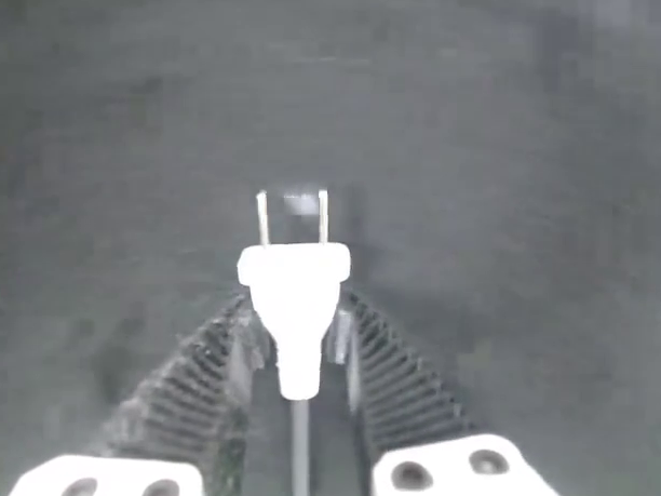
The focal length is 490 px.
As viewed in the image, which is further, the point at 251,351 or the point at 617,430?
the point at 617,430

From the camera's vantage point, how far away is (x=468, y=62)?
113 millimetres

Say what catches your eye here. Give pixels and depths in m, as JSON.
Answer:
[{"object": "smooth white plug", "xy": [294, 276], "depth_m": 0.108}]

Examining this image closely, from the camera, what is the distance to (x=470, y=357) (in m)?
0.134

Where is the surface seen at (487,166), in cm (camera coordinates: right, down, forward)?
(3.9, -2.0, 12.1)

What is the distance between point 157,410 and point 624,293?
0.399 feet

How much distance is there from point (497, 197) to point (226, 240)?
6.8 centimetres

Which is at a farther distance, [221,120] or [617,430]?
[617,430]

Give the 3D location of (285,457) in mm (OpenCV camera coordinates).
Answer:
(-12, 57, 135)

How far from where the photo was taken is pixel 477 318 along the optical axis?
13.1 cm

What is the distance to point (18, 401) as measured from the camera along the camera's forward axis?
0.123m

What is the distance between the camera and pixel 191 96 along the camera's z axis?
0.357ft

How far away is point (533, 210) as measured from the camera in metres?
0.125

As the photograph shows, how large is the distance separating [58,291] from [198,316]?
3.3 cm

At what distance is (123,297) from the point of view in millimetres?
119

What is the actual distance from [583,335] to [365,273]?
0.065 metres

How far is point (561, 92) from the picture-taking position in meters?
0.118
